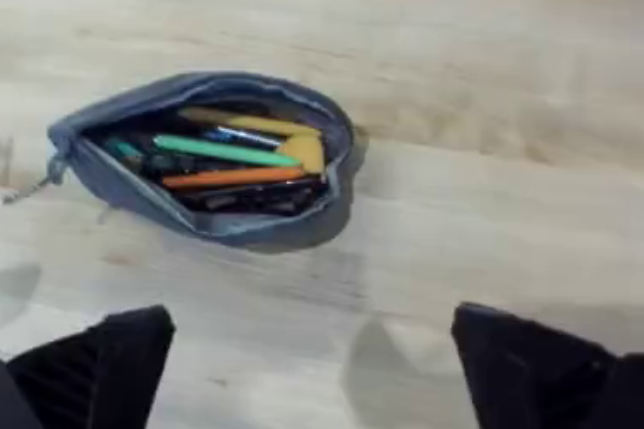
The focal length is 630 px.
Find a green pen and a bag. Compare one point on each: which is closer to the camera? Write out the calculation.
Green pen: pixel (169, 141), depth ≈ 47.4 cm
Bag: pixel (222, 90), depth ≈ 42.9 cm
Comparison: 42.9 < 47.4
Closer to the camera: bag
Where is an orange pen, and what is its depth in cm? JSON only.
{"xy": [241, 175], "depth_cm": 45.6}
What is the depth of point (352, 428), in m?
0.470
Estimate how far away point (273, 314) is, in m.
0.491
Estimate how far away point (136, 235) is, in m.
0.520
